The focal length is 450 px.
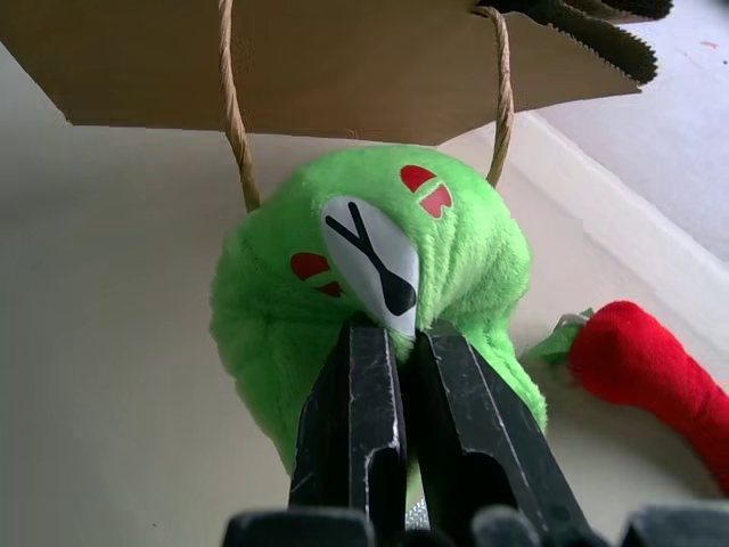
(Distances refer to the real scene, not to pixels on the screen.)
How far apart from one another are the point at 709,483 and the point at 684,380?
0.05 meters

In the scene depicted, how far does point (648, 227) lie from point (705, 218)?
0.04 metres

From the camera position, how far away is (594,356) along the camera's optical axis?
0.20 metres

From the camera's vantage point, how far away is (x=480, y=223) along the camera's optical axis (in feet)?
0.31

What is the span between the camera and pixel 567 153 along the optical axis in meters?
0.29

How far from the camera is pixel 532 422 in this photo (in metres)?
0.06

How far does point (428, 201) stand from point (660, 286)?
0.22 meters

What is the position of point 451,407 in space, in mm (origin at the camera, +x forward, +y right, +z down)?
(64, 13, 19)

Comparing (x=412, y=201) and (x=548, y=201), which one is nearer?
(x=412, y=201)

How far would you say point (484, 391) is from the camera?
0.07m

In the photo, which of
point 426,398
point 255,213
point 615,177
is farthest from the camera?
point 615,177

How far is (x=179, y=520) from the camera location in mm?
163

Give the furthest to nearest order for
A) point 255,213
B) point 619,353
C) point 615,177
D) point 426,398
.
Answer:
point 615,177 → point 619,353 → point 255,213 → point 426,398

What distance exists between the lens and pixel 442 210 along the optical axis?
90 millimetres

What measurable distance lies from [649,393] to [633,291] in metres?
0.07

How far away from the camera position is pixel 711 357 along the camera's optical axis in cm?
23.2

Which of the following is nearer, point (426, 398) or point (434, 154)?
point (426, 398)

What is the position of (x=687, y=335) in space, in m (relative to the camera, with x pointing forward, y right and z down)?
(0.236, 0.173, 0.033)

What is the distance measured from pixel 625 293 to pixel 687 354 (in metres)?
0.05

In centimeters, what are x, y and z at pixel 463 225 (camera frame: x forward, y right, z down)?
(9.1, 2.1, -1.0)

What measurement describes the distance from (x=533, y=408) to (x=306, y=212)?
63 mm

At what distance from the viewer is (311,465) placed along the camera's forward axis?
0.198ft
